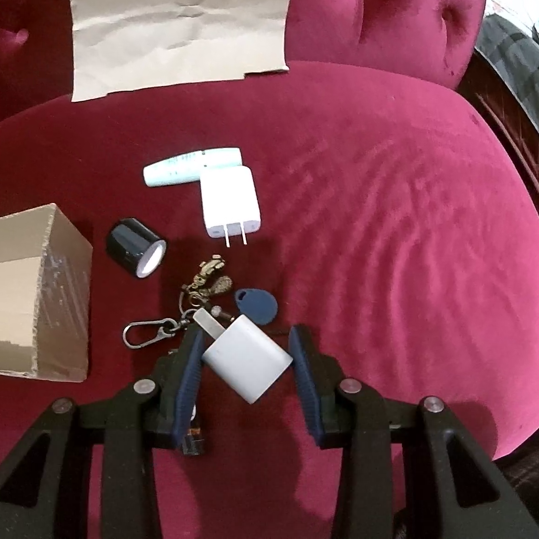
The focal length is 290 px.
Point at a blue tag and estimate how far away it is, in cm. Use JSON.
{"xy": [257, 304], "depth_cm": 20.9}
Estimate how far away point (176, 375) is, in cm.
8.0
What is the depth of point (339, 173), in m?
0.26
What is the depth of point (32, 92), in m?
0.31
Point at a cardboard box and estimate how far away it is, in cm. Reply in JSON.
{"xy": [17, 272], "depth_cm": 20.8}
